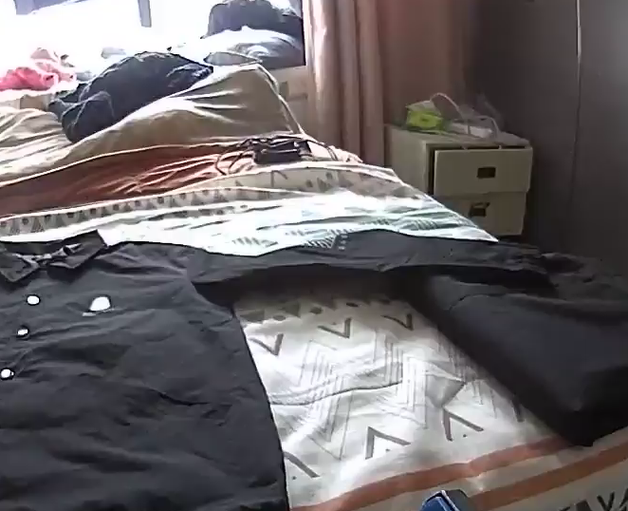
**Question:** The surface at (425, 139) from the surface at (103, 33), distance? Report lengths in feet. Return JSON.
**Answer:** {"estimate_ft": 5.2}

**Question:** The surface at (64, 100) from the surface at (365, 39), distance? Report lengths in feet. Return JSON.
**Answer:** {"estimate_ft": 3.2}

**Question:** The surface at (77, 11) from the surface at (115, 92), distance? Report lengths in feet. Return JSON.
**Answer:** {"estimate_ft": 4.4}

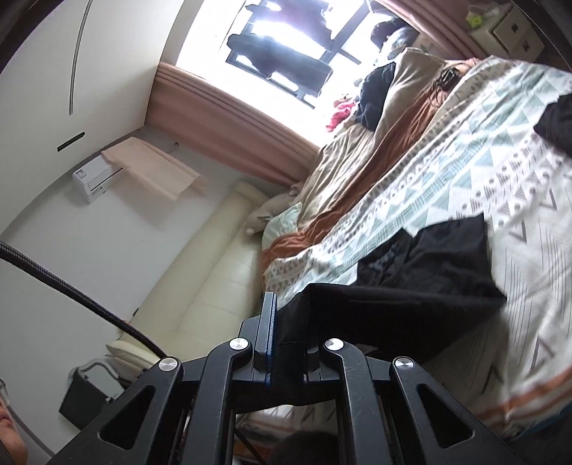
**Question:** The surface at (274, 254) from the surface at (310, 204), distance? Report lengths in feet. Return JSON.
**Answer:** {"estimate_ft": 1.3}

**Question:** The surface at (397, 378) from the surface at (295, 268), distance? Report lengths in feet. Return JSON.
**Answer:** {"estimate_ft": 3.5}

**Question:** The surface at (317, 362) from the surface at (364, 188), distance? Report lengths in feet. Return JSON.
**Answer:** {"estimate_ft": 3.3}

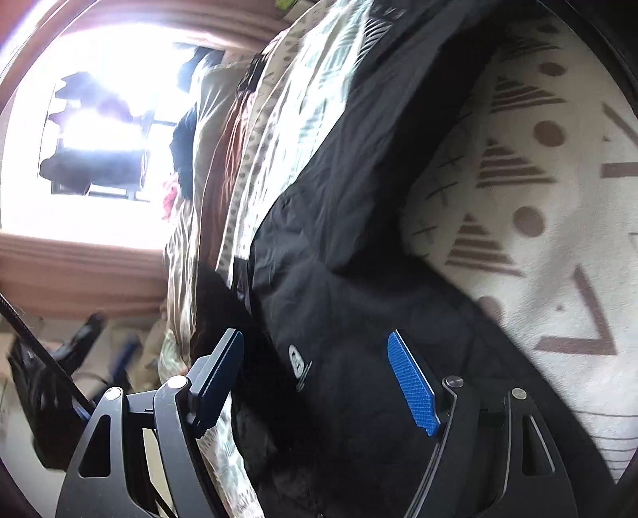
**Question:** The surface at (142, 324) from the surface at (190, 457), distance? Report lengths in feet. Return JSON.
**Answer:** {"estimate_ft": 6.0}

**Question:** The surface at (198, 366) from the surface at (116, 350), distance? Report lengths in feet. Return JSON.
**Answer:** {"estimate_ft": 6.2}

**Question:** The surface at (134, 283) from the surface at (419, 399), distance? Report lengths in feet. Return JSON.
**Answer:** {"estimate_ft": 5.4}

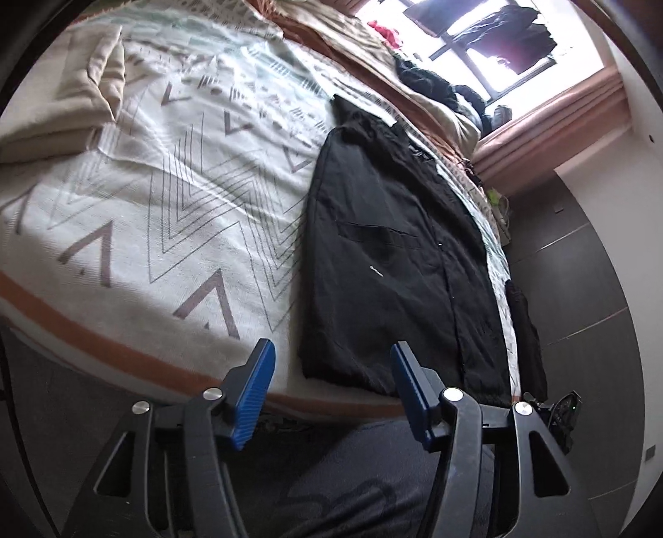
**Question:** The surface at (147, 205) from the surface at (219, 327), distance? Report lengths in feet. Return JSON.
**Answer:** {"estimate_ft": 0.3}

**Question:** The surface at (477, 172) from the surface at (122, 250), distance? Report lengths in feet. Return JSON.
**Answer:** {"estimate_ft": 6.4}

**Question:** The surface at (303, 335) from the surface at (137, 268), distance? Report lengths in feet. Return JSON.
**Answer:** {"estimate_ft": 0.4}

